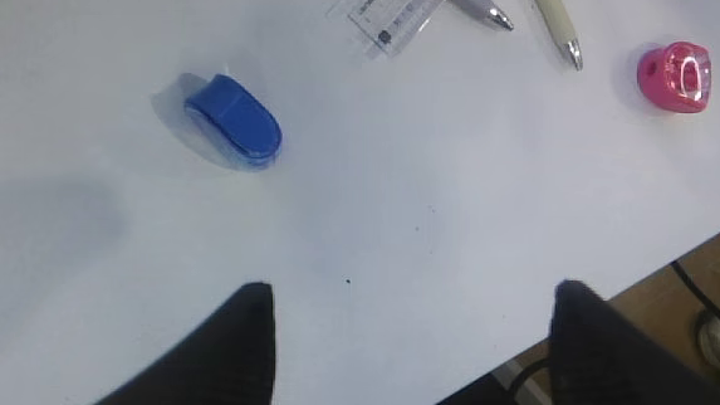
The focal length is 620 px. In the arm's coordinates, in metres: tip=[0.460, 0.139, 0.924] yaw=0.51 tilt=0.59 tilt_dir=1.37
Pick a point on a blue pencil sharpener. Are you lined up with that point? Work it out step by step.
Blue pencil sharpener: at (234, 118)
Going straight down, the gripper lands at: (264, 260)
Error right in the picture: about -0.019 m
Error up in the picture: about 0.054 m
Picture right, in the arm's axes = (cos(yaw), sin(yaw)) = (cos(0.51), sin(0.51)) = (0.873, 0.488)
Picture up, in the arm's axes = (-sin(yaw), cos(yaw)) = (-0.488, 0.873)
Move = error right * picture right + error up * picture up = -0.019 * (0.873, 0.488) + 0.054 * (-0.488, 0.873) = (-0.043, 0.038) m
Target = tip + move = (0.460, 0.139) + (-0.043, 0.038) = (0.417, 0.177) m
Distance to move = sqrt((-0.043)^2 + 0.038^2) = 0.057 m
Lined up (within 0.02 m)? 0.057 >= 0.02, so no
